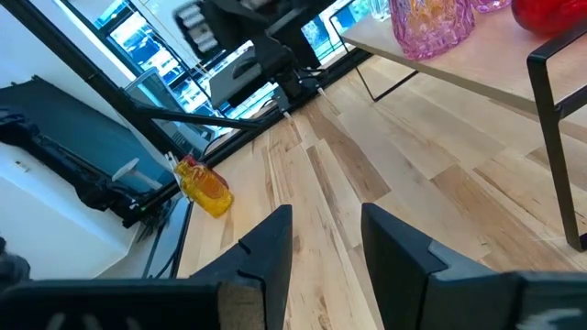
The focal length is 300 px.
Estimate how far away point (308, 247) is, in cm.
40.9
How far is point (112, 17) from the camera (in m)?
3.171
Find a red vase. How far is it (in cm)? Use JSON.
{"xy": [545, 16], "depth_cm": 19.6}
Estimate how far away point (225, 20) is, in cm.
30.9
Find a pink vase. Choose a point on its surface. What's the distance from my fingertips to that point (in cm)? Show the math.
Where the fingertips would meet: at (329, 216), depth ~ 10.9 cm
Pink vase: at (433, 22), depth ~ 26.5 cm
Forward = object depth - fingertip depth = 26.5 - 10.9 = 15.6 cm
Right of the fingertips ~ 10.9 cm
Down from the fingertips ~ -14.7 cm
Distance = sqrt(forward**2 + right**2 + down**2) = sqrt(15.6**2 + 10.9**2 + (-14.7)**2) = 24.0 cm
